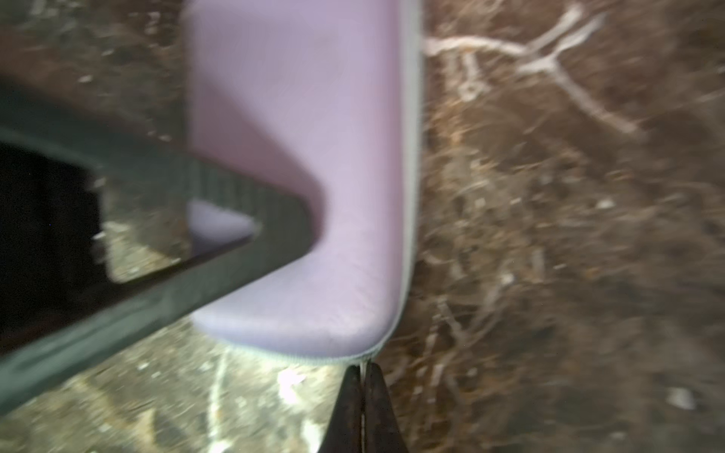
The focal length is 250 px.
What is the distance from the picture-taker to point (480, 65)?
0.110 metres

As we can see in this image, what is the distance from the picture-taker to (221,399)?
0.120 metres

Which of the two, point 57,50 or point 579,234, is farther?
point 57,50

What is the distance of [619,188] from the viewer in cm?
9.8

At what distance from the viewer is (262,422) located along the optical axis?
115 millimetres

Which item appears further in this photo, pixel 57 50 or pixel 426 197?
pixel 57 50

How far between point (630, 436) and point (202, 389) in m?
0.177

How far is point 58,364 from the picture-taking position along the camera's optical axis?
0.164ft

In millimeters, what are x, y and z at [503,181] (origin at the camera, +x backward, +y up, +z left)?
(-106, 20, -60)

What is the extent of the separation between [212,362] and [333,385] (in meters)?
0.061

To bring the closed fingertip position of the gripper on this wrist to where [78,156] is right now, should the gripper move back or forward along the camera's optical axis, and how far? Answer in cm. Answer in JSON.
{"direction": "back", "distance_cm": 4.7}

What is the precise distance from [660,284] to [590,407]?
0.164ft

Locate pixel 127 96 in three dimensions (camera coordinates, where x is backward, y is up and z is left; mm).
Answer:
(-141, 71, 129)

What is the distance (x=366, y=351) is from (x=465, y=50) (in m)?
0.127

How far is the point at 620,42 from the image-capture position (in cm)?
10.2

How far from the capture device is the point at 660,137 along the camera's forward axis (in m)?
0.097

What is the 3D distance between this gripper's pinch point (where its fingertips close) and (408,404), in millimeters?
28

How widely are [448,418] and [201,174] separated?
0.390 feet

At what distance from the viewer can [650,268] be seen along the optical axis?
0.311 ft

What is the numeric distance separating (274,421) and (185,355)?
53 millimetres

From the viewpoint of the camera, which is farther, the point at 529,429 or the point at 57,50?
the point at 57,50

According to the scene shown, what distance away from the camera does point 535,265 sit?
101 mm

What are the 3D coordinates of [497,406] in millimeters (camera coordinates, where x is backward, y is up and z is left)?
(-100, -64, -55)

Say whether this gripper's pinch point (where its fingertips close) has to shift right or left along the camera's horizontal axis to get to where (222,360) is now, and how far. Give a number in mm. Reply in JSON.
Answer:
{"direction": "left", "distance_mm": 66}

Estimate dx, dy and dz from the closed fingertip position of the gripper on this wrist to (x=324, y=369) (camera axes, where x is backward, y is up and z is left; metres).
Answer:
(-0.017, -0.006, 0.016)
